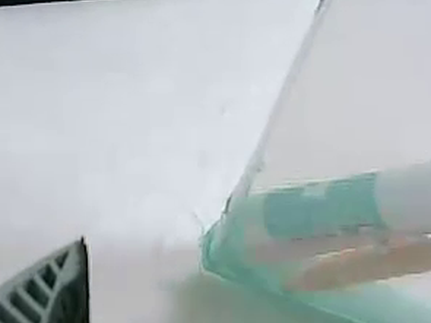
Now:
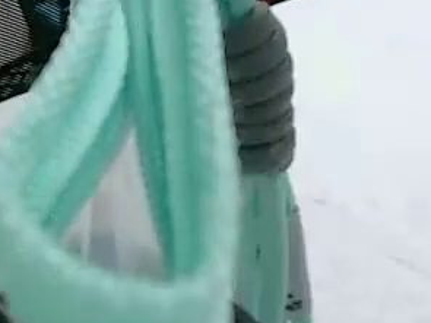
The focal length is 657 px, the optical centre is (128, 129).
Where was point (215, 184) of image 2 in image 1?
out of view
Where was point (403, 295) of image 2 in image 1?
out of view
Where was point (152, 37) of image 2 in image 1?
out of view
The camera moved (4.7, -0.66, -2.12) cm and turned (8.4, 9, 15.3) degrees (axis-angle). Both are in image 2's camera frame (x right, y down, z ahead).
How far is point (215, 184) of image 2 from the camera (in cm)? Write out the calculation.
Match in image 1: out of view, so can't triangulate
Depth by eye ≈ 8.9 cm
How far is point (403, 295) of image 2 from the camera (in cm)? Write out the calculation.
Match in image 1: out of view, so can't triangulate
Depth by eye ≈ 32.9 cm
